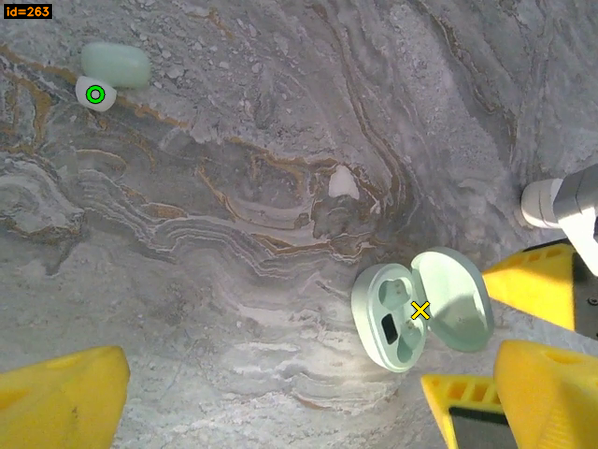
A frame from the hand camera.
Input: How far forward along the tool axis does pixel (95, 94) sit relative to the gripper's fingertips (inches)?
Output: 2.3 inches
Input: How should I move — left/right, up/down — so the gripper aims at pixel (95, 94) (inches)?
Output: 2.8 inches to the left, then 2.3 inches up
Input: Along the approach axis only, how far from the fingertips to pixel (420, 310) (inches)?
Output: 3.8 inches
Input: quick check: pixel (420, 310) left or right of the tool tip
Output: right
